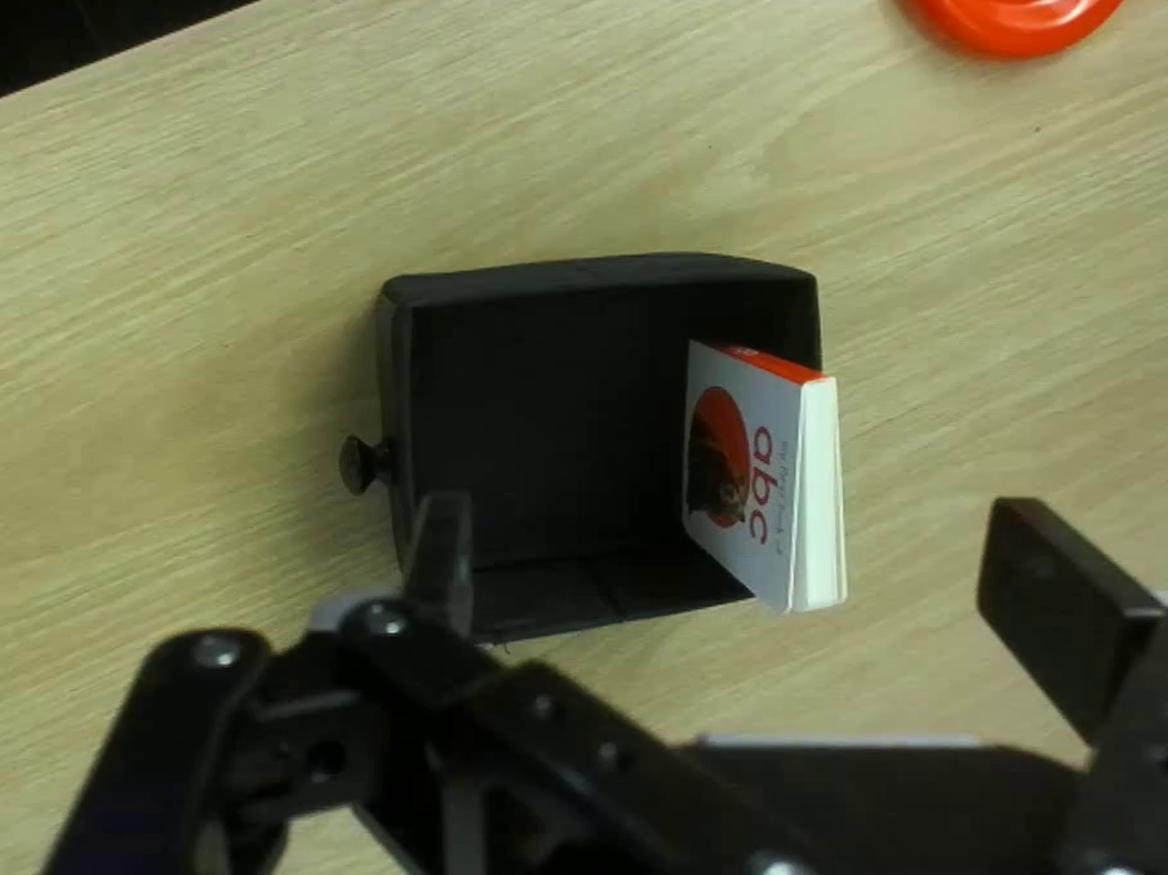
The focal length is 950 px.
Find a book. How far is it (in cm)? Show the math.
Pixel: (759, 414)
Edge pixels: (754, 351), (767, 603)
Apparent span = √((767 - 754)² + (603 - 351)²) = 252 px
Real span ≈ 10.1 cm
Depth = focal length × real span / apparent span = 950 × 10.1 / 252 = 38.1 cm
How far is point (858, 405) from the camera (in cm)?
47.5
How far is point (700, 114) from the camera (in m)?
0.416
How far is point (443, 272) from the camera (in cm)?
40.5
